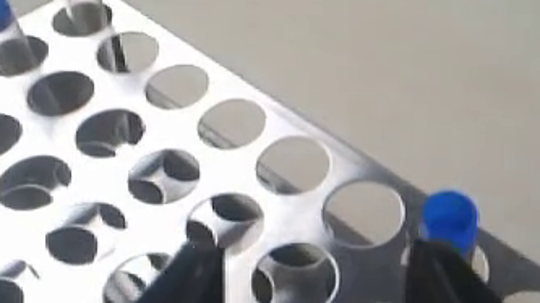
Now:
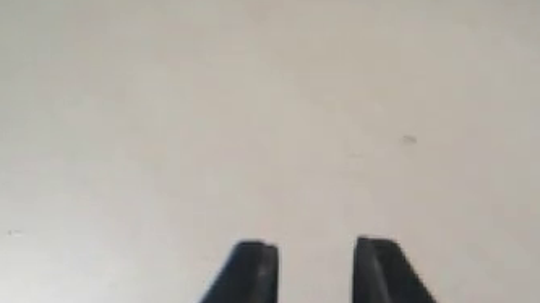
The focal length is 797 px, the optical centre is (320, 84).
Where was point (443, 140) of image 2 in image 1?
out of view
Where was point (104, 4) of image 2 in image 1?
out of view
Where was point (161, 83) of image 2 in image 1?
out of view
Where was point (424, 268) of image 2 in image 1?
out of view
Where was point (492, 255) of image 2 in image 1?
out of view
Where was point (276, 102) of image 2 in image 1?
out of view
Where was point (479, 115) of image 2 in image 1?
out of view
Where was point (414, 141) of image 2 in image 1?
out of view
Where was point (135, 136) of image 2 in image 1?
out of view
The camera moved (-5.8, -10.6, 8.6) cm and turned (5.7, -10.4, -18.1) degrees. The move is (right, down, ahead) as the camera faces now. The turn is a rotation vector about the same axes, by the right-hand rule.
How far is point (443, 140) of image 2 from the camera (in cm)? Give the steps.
Match in image 1: out of view, so can't triangulate
Estimated depth ≈ 44.1 cm
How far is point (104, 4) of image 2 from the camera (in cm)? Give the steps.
Match in image 1: out of view, so can't triangulate
Estimated depth ≈ 52.5 cm
